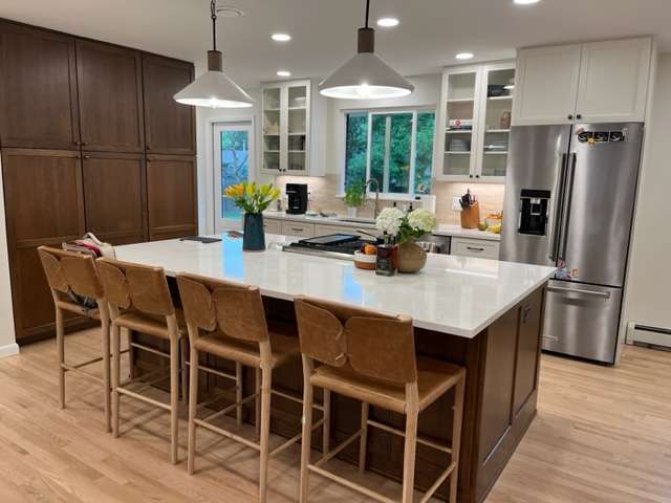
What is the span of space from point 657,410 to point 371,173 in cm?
370

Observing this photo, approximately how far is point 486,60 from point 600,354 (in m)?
2.67

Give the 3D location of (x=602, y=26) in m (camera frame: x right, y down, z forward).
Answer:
(1.81, -1.53, 3.42)

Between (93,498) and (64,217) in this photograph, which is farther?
(64,217)

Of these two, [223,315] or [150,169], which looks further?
[150,169]

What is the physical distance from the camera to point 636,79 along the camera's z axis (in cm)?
362

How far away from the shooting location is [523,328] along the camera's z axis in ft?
8.43

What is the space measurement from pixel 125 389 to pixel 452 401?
191 cm

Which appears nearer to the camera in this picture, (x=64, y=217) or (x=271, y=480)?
(x=271, y=480)

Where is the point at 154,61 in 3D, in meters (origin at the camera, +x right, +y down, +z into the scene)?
(-1.65, -1.74, 4.60)

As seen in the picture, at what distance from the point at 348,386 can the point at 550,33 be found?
3076 millimetres

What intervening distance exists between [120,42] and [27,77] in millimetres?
806

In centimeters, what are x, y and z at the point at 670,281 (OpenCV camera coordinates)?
(285, 25, 429)

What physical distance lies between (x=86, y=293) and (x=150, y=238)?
218cm

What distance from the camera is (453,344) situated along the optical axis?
2127mm

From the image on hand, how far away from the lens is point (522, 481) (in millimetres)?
2418

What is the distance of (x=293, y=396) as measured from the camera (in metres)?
2.58

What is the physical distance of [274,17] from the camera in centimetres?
344

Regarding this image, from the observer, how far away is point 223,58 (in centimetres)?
473

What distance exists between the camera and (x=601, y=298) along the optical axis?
3.86m

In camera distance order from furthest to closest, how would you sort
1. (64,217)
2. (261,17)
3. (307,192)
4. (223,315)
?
(307,192) → (64,217) → (261,17) → (223,315)

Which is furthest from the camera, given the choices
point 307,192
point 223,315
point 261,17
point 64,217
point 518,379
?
point 307,192

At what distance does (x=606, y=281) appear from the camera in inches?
151
